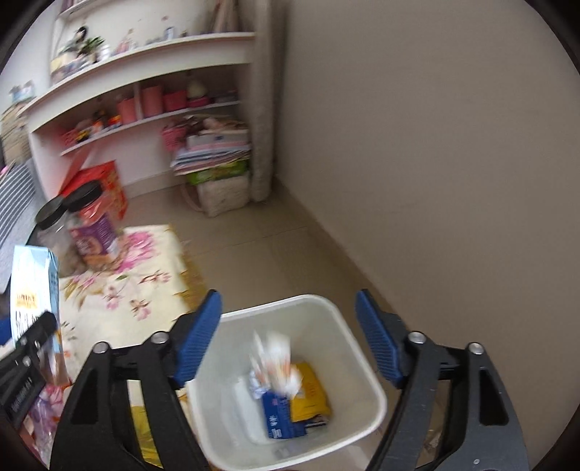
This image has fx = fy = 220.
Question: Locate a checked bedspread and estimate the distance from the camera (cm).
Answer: I don't see a checked bedspread.

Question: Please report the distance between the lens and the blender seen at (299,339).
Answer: I can't tell, because I don't see any blender.

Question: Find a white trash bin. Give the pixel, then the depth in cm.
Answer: (362,380), 23.7 cm

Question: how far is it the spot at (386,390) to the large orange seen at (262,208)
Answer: I'd need a view that shows the large orange, and this one doesn't.

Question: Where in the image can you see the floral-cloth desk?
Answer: (119,286)

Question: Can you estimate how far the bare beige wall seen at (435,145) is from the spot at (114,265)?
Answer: 64.3 cm.

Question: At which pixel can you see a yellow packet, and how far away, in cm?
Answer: (308,391), 37.2 cm

